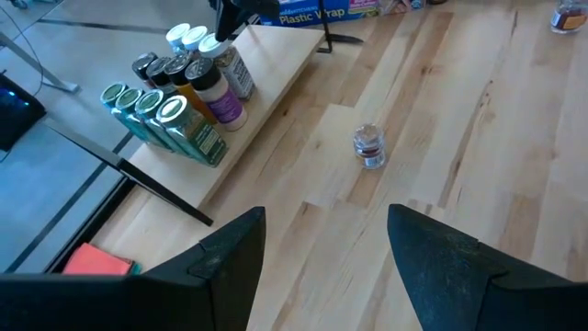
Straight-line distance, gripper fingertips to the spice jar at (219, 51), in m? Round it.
0.40

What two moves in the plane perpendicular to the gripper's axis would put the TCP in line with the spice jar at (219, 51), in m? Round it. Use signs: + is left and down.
(0.12, -0.07)

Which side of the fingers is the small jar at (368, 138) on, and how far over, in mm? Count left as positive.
-81

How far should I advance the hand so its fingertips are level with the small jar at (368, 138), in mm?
271

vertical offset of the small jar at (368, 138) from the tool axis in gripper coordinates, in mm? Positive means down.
38

